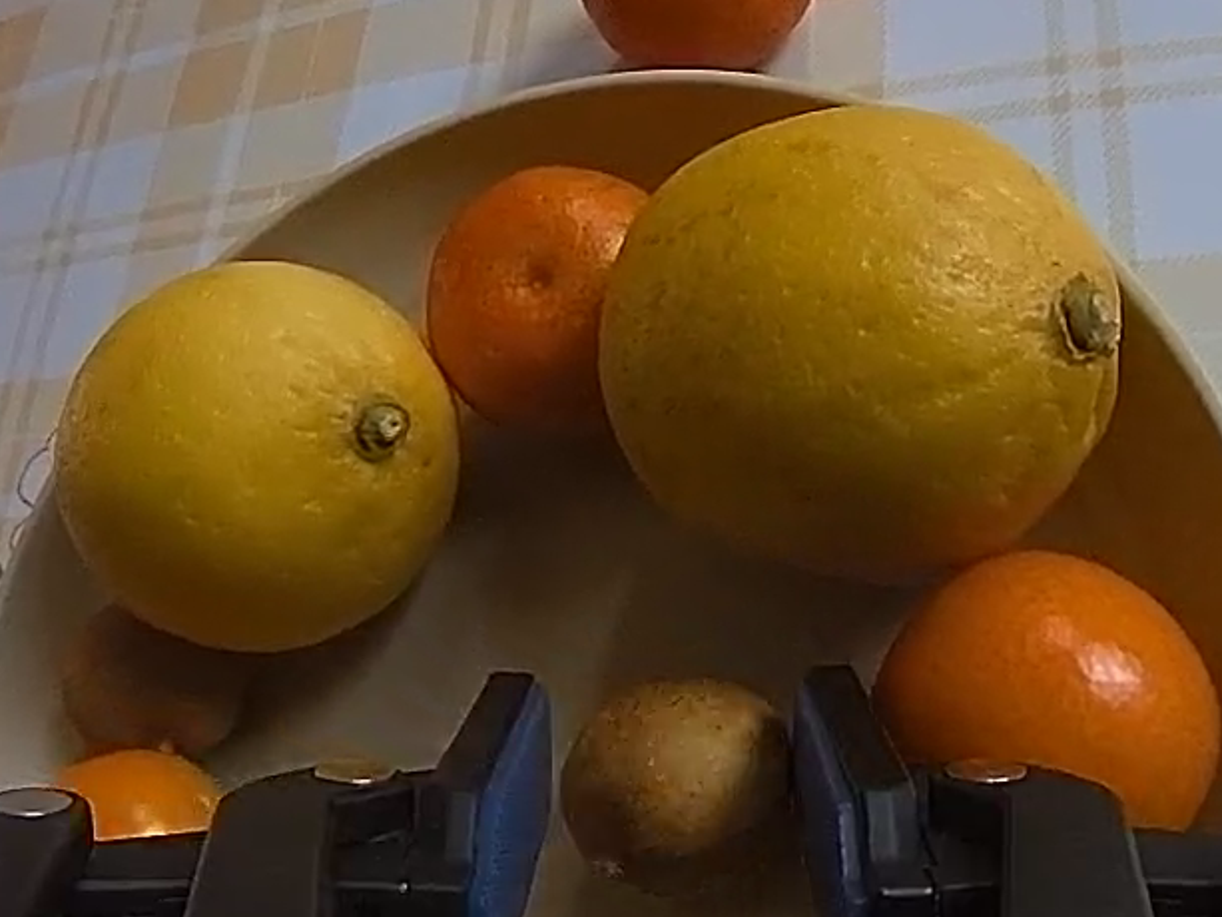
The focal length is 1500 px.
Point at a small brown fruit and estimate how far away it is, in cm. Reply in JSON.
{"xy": [674, 786], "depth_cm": 13.5}
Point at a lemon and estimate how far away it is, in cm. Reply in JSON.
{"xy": [254, 425], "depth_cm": 18.1}
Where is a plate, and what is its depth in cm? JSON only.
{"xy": [553, 579], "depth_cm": 21.0}
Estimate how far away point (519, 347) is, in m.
0.195
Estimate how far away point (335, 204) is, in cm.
23.0
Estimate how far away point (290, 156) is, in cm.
27.7
